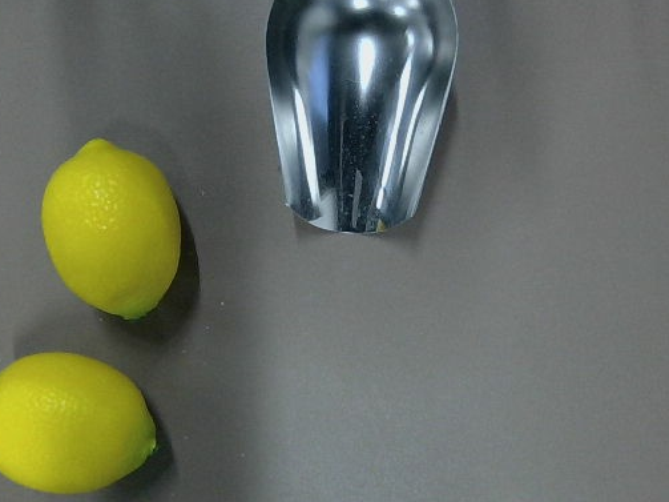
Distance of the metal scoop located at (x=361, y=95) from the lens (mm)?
318 mm
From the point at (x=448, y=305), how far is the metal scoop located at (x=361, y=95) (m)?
0.13 m
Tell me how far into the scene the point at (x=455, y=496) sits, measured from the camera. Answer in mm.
360 mm
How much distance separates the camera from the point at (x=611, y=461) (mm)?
356 mm
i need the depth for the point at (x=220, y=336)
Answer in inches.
14 in
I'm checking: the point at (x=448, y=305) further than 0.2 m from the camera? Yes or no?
yes
